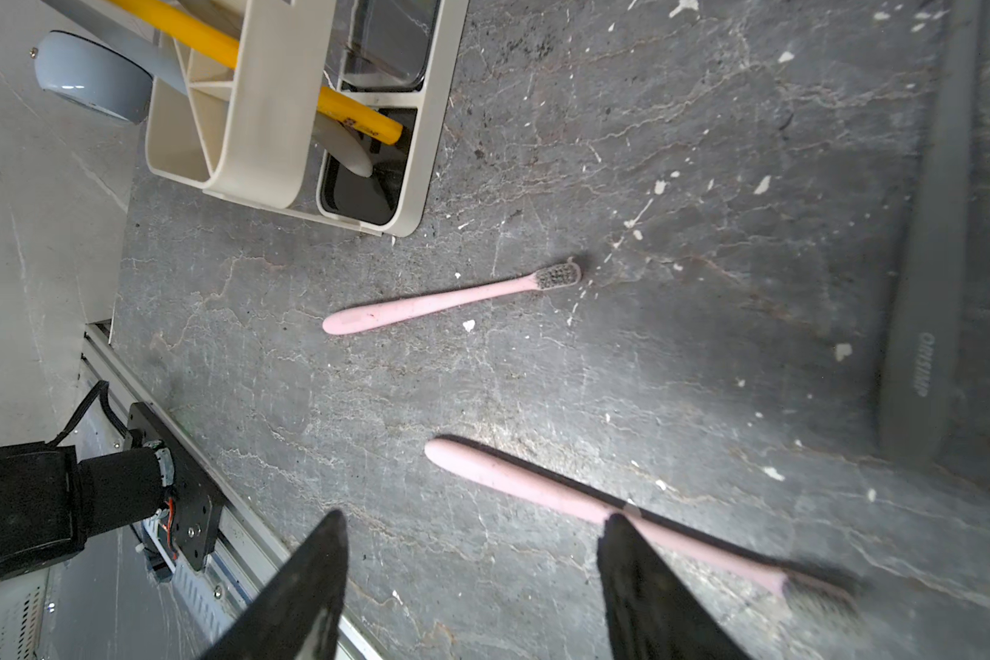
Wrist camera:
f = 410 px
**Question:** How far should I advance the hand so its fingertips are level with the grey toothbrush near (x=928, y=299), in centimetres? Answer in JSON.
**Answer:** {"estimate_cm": 5.6}

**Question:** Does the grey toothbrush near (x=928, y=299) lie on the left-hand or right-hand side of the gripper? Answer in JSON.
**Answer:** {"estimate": "right"}

